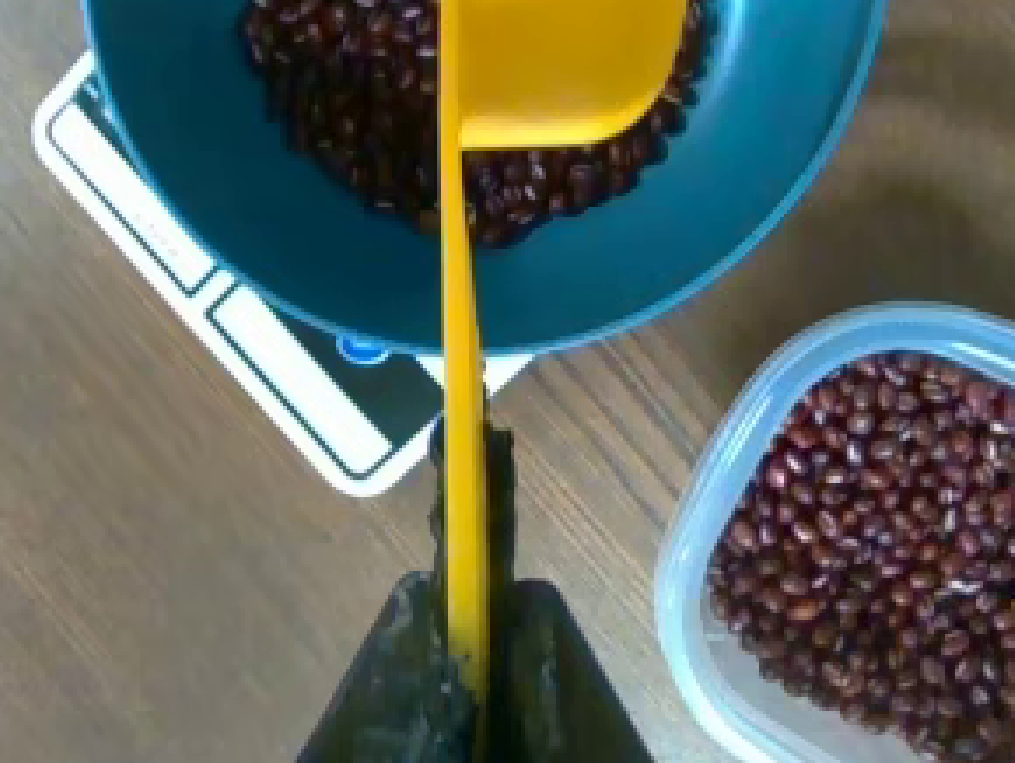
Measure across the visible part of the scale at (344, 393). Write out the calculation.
Real size ≈ 15.2 cm
Edges: (36, 118), (422, 454)
Apparent size = √((422 − 36)² + (454 − 118)²) = 512 px
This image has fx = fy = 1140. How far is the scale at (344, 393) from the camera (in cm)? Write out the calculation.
Distance = focal length × real size / apparent size = 1140 × 15.2 / 512 = 33.8 cm
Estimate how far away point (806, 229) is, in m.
0.324
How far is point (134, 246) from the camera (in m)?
0.336
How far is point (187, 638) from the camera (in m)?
0.355
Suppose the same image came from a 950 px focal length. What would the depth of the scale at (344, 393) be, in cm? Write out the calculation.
Distance = focal length × real size / apparent size = 950 × 15.2 / 512 = 28.2 cm
